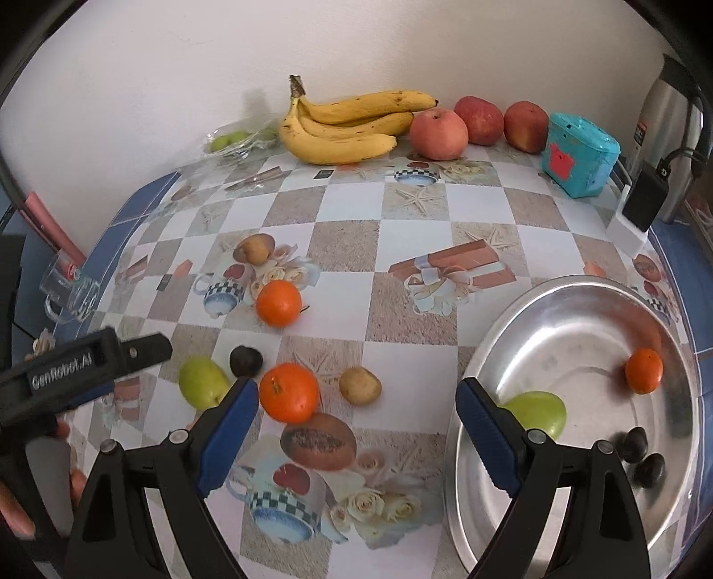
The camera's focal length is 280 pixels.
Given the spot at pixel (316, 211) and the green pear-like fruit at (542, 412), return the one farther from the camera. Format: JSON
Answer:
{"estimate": "spot at pixel (316, 211)"}
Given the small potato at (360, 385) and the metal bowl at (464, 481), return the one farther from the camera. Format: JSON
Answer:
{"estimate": "small potato"}
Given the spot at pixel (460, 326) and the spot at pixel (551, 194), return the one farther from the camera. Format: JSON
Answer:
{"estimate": "spot at pixel (551, 194)"}
